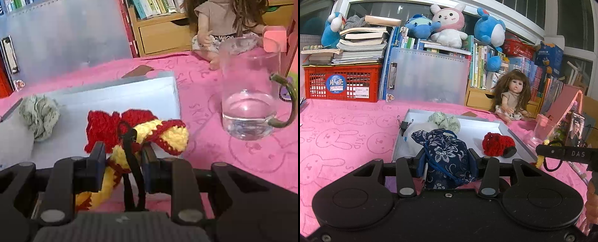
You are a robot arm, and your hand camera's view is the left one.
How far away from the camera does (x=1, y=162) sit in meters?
0.267

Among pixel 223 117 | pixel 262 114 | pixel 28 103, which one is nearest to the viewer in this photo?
pixel 262 114

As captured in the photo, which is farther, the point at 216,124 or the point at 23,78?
the point at 23,78

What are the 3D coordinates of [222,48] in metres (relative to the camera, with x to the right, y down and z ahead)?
(0.081, -0.077, 0.240)

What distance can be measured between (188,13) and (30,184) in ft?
1.690

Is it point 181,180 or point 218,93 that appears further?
point 218,93

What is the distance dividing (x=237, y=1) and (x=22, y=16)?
1.669 ft

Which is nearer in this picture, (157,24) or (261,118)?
(261,118)

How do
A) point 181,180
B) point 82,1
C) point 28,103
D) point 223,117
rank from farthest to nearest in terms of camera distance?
point 82,1 > point 28,103 > point 223,117 > point 181,180

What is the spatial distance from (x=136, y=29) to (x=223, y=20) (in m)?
0.209

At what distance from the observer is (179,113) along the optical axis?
32.5 centimetres

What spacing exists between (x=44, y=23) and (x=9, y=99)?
21.9 cm

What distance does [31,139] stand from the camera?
0.295 meters

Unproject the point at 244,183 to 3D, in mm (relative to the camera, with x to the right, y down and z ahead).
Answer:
(36, 24, 80)

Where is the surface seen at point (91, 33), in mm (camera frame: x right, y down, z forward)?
(-136, -209, 524)

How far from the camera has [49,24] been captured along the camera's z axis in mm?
505

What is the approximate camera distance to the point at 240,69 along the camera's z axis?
0.727ft

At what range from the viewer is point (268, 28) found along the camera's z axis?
306 millimetres

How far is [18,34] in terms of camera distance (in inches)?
19.48

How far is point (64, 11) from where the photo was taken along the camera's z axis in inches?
19.57

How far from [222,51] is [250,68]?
0.038m

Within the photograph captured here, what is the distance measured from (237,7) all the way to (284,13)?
207mm

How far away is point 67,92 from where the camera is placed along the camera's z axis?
16.06 inches
